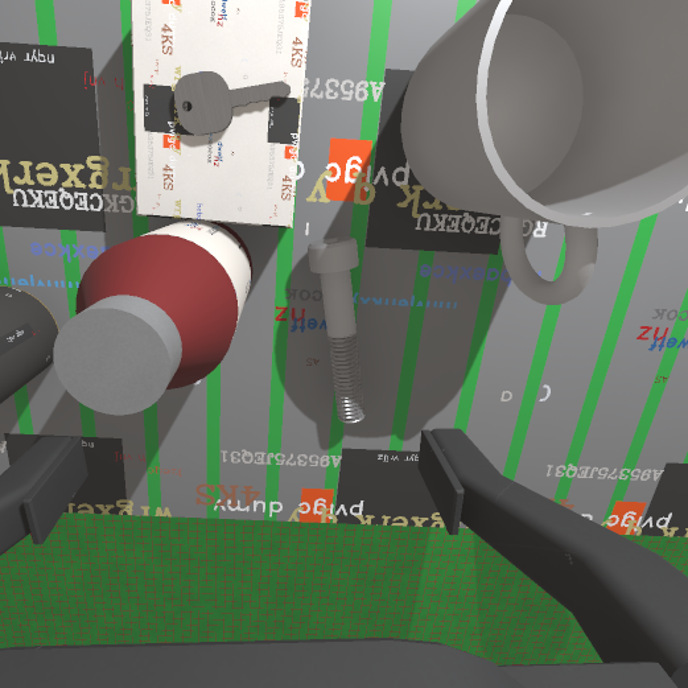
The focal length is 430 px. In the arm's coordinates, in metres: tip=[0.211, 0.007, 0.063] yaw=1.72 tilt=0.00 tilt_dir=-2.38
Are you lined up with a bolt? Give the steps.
Bolt: at (340, 320)
Where the gripper would land: (268, 316)
Offset right in the picture ~ 0.038 m
Offset up in the picture ~ 0.003 m
Picture right, in the arm's axes = (cos(yaw), sin(yaw)) = (cos(1.72), sin(1.72)) = (-0.149, 0.989)
Picture up, in the arm's axes = (-sin(yaw), cos(yaw)) = (-0.989, -0.149)
Move = offset right * picture right + offset up * picture up = 0.038 * (-0.149, 0.989) + 0.003 * (-0.989, -0.149) = (-0.009, 0.037) m
Goal = tip + move = (0.211, 0.007) + (-0.009, 0.037) = (0.202, 0.044) m
Distance to move = sqrt((-0.009)**2 + 0.037**2) = 0.038 m
Lined up (within 0.02 m)? 0.038 >= 0.02, so no
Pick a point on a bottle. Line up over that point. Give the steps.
Bottle: at (153, 316)
Where the gripper would land: (268, 316)
Offset right in the picture ~ -0.025 m
Offset up in the picture ~ 0.038 m
Picture right, in the arm's axes = (cos(yaw), sin(yaw)) = (cos(1.72), sin(1.72)) = (-0.149, 0.989)
Picture up, in the arm's axes = (-sin(yaw), cos(yaw)) = (-0.989, -0.149)
Move = offset right * picture right + offset up * picture up = -0.025 * (-0.149, 0.989) + 0.038 * (-0.989, -0.149) = (-0.034, -0.030) m
Goal = tip + move = (0.211, 0.007) + (-0.034, -0.030) = (0.177, -0.023) m
Distance to move = sqrt((-0.034)**2 + (-0.030)**2) = 0.045 m
Lined up before moving (within 0.02 m)? 0.045 >= 0.02, so no
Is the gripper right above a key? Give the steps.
Key: at (217, 101)
Where the gripper would land: (268, 316)
Offset right in the picture ~ -0.016 m
Offset up in the picture ~ 0.103 m
Picture right, in the arm's axes = (cos(yaw), sin(yaw)) = (cos(1.72), sin(1.72)) = (-0.149, 0.989)
Picture up, in the arm's axes = (-sin(yaw), cos(yaw)) = (-0.989, -0.149)
Move = offset right * picture right + offset up * picture up = -0.016 * (-0.149, 0.989) + 0.103 * (-0.989, -0.149) = (-0.099, -0.031) m
Goal = tip + move = (0.211, 0.007) + (-0.099, -0.031) = (0.112, -0.024) m
Distance to move = sqrt((-0.099)**2 + (-0.031)**2) = 0.104 m
Lined up (within 0.02 m)? 0.104 >= 0.02, so no
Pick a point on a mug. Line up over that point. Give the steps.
Mug: at (585, 104)
Where the gripper would land: (268, 316)
Offset right in the picture ~ 0.154 m
Offset up in the picture ~ 0.103 m
Picture right, in the arm's axes = (cos(yaw), sin(yaw)) = (cos(1.72), sin(1.72)) = (-0.149, 0.989)
Picture up, in the arm's axes = (-sin(yaw), cos(yaw)) = (-0.989, -0.149)
Move = offset right * picture right + offset up * picture up = 0.154 * (-0.149, 0.989) + 0.103 * (-0.989, -0.149) = (-0.125, 0.137) m
Goal = tip + move = (0.211, 0.007) + (-0.125, 0.137) = (0.086, 0.144) m
Distance to move = sqrt((-0.125)**2 + 0.137**2) = 0.185 m
Lined up before moving (within 0.02 m)? 0.185 >= 0.02, so no
